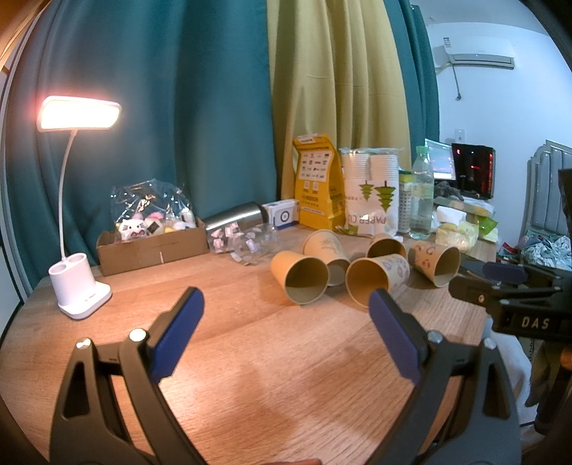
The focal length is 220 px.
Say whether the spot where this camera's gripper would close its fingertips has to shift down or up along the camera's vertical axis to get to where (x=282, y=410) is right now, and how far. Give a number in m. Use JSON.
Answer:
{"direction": "down", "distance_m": 0.115}

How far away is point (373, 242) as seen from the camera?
34.1 cm

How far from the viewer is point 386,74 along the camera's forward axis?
709 mm

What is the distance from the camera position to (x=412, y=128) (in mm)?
961

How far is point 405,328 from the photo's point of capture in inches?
2.85

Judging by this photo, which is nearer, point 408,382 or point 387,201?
point 408,382

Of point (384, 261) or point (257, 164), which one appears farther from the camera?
point (257, 164)

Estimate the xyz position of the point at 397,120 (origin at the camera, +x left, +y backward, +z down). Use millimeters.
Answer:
(-510, -803, -502)

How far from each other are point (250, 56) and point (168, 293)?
1.990ft

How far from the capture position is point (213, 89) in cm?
42.7

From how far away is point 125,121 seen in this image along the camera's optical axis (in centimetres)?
35.5

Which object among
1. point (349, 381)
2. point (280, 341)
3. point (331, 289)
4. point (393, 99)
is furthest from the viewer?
point (393, 99)

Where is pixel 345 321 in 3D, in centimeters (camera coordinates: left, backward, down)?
(-7.6, -25.3, 11.3)

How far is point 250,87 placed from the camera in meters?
0.49

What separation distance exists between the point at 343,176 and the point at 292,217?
195mm

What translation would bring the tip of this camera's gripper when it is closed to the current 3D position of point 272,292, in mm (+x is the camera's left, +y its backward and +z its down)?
(18, -199, 58)

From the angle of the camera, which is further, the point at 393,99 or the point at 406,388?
the point at 393,99

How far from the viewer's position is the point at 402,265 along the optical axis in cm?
27.9

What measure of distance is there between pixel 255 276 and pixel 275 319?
0.12m

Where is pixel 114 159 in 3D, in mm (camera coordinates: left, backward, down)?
(387, -367, -164)

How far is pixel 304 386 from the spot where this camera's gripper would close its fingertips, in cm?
11.4

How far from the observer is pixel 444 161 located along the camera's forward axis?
132.2 cm

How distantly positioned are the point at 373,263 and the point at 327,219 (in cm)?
29.7

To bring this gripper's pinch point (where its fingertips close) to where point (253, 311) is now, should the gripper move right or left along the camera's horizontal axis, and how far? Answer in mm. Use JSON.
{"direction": "left", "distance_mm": 42}

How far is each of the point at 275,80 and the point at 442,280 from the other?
663 mm

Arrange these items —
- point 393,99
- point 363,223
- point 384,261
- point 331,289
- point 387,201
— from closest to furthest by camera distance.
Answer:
point 384,261, point 331,289, point 387,201, point 363,223, point 393,99

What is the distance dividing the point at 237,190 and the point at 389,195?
15.07 inches
